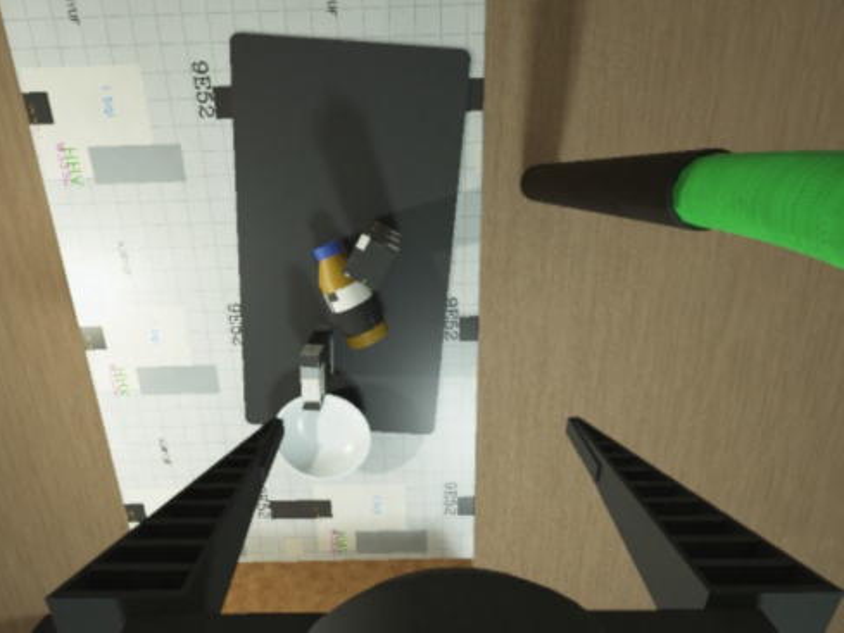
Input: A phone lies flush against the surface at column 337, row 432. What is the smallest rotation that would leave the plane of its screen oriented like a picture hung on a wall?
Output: roughly 89°
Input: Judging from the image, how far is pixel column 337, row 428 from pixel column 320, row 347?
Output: roughly 161 mm
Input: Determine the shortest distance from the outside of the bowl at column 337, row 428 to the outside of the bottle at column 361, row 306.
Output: roughly 68 mm
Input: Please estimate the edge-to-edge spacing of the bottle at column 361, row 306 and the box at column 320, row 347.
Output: roughly 16 mm
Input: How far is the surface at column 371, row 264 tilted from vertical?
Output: roughly 90°
